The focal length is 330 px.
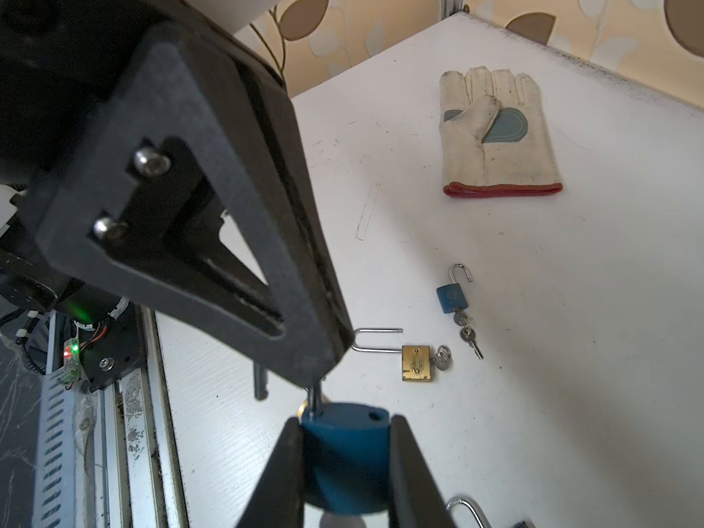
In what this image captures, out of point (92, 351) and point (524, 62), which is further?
point (524, 62)

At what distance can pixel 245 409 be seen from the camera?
323 millimetres

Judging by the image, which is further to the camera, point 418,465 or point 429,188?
point 429,188

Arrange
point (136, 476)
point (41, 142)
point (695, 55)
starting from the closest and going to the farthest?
point (41, 142) → point (136, 476) → point (695, 55)

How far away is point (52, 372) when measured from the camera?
0.38 metres

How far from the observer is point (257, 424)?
314mm

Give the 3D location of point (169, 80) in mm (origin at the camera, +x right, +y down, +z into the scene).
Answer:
(-38, -35, 65)

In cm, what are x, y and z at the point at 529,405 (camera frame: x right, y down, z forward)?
(14.8, 11.0, 28.3)

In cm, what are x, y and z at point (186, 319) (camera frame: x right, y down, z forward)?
(-4.3, 1.3, 8.7)

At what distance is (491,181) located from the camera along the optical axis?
0.40 m

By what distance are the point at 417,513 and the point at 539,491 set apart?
254mm

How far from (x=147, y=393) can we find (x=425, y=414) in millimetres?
283

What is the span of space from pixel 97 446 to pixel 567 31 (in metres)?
0.83

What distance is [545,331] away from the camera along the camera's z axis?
0.31 m

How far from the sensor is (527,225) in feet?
1.22

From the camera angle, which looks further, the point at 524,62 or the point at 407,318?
the point at 524,62

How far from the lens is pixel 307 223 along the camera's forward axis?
90 millimetres

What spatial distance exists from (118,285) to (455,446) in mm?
275

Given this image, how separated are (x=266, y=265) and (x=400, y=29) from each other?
794 millimetres

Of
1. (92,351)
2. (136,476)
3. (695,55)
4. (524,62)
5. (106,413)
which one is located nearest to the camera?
(136,476)

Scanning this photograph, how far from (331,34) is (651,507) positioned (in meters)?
0.75

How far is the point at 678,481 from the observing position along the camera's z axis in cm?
24.4

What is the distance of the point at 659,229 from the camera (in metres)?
0.34
